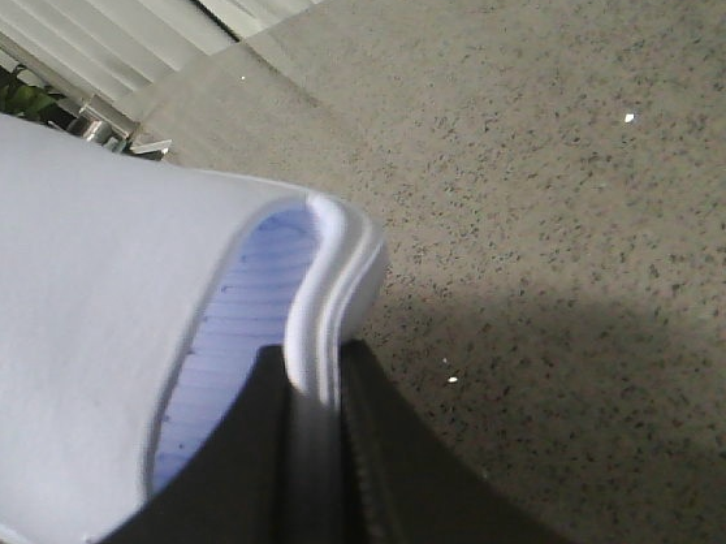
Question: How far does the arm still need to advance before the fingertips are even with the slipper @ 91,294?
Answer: Approx. 1.7 cm

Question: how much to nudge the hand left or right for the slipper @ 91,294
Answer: Left 4.5 cm

